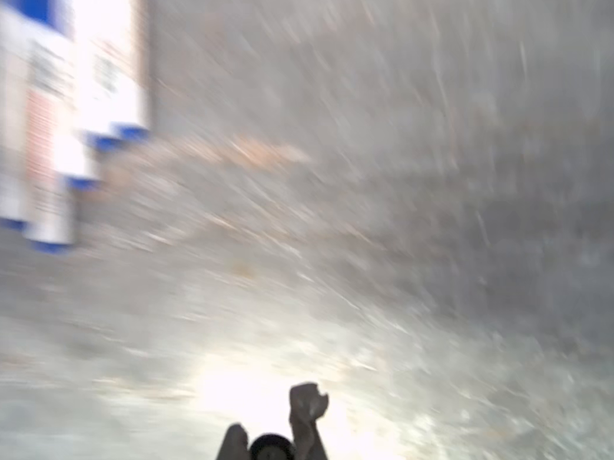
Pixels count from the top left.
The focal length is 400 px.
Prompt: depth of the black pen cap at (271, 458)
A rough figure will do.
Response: Depth: 8 centimetres.

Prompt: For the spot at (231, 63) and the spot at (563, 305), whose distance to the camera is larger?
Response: That would be the spot at (231, 63).

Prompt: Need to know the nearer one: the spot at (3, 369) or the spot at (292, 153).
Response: The spot at (292, 153).

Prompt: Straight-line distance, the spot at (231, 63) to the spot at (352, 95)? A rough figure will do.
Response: About 6 centimetres.

